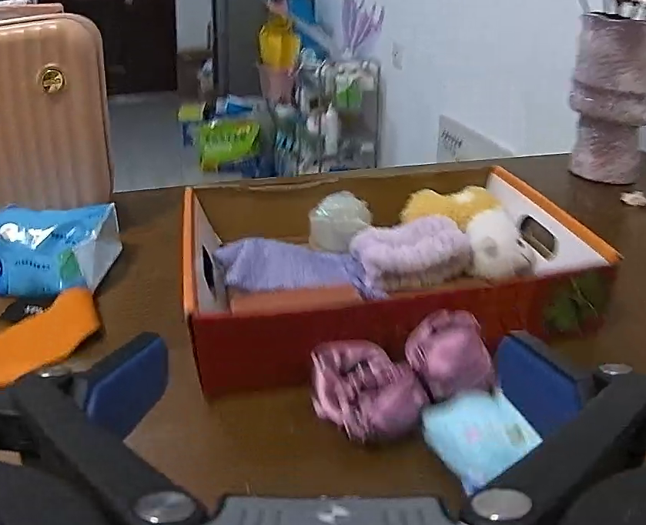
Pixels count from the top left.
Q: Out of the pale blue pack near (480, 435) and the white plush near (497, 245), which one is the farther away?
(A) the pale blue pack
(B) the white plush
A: (B) the white plush
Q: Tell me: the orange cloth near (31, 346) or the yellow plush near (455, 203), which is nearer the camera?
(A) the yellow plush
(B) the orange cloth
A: (B) the orange cloth
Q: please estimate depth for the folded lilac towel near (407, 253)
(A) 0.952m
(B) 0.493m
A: (B) 0.493m
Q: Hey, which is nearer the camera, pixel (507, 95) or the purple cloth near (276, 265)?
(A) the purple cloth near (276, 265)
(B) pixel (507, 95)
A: (A) the purple cloth near (276, 265)
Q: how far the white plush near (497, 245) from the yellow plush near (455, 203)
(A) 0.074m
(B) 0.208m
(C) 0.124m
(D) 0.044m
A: (A) 0.074m
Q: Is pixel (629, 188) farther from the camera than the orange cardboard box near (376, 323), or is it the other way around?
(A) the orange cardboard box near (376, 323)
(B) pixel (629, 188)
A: (B) pixel (629, 188)
